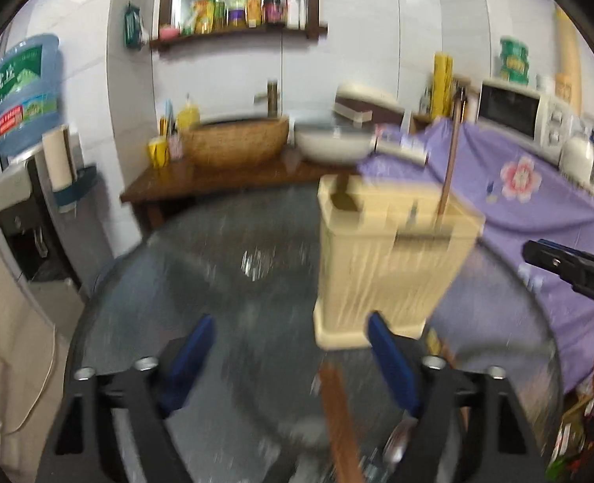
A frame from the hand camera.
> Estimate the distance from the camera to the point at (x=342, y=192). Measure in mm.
212 mm
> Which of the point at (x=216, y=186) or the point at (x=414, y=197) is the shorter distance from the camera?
The point at (x=414, y=197)
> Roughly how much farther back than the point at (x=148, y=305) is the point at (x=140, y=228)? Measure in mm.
487 mm
